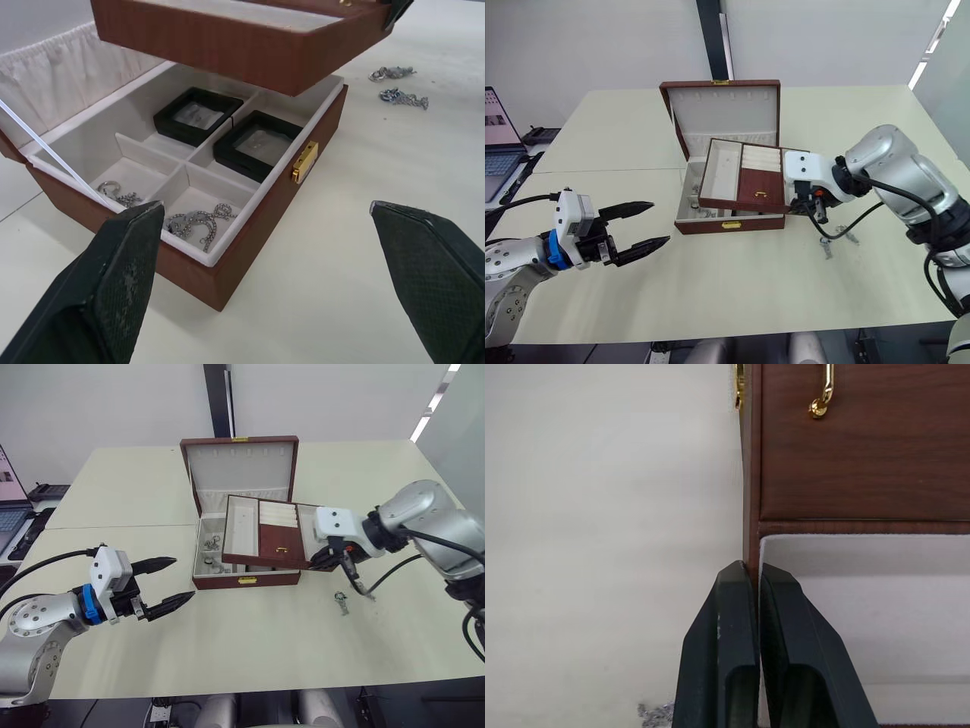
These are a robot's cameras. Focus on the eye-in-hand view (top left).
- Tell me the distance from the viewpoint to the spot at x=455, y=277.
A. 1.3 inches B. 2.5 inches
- B
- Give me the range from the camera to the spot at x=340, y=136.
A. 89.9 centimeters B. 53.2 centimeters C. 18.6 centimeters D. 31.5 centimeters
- D
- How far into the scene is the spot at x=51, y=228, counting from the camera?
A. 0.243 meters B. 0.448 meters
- A
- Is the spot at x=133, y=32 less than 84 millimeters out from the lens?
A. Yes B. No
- B
